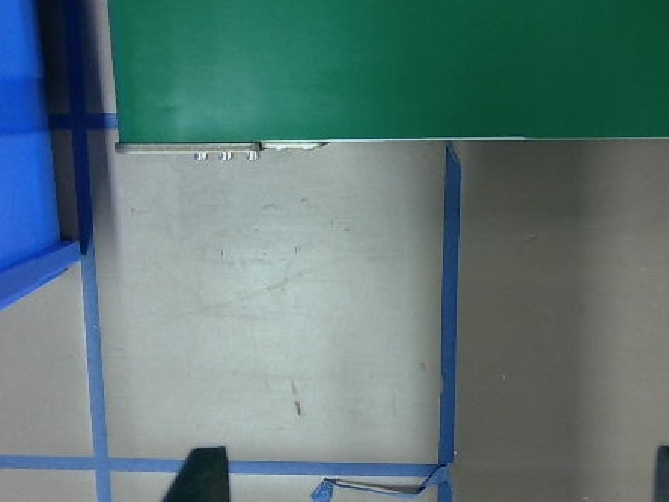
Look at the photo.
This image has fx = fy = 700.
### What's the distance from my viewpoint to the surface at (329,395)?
It's 48.5 cm away.

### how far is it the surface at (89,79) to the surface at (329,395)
25.9 cm

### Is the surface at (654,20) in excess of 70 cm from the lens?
No

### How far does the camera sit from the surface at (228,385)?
Roughly 49.0 cm.

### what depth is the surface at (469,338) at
That's 46.5 cm.

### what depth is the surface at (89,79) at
Around 45.2 cm.

